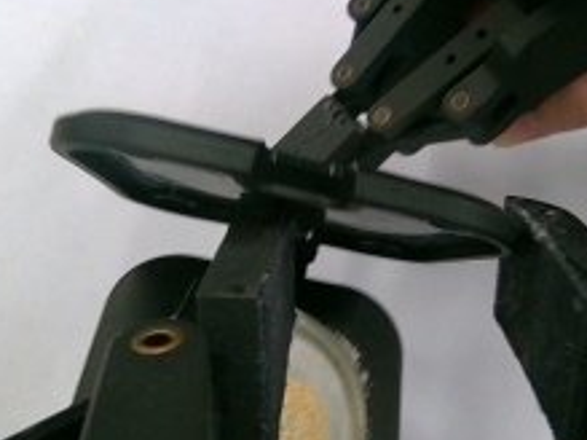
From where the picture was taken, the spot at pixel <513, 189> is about 28 centimeters away.
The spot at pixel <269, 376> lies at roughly 8 centimeters from the camera.
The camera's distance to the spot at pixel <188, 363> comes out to 7 centimeters.
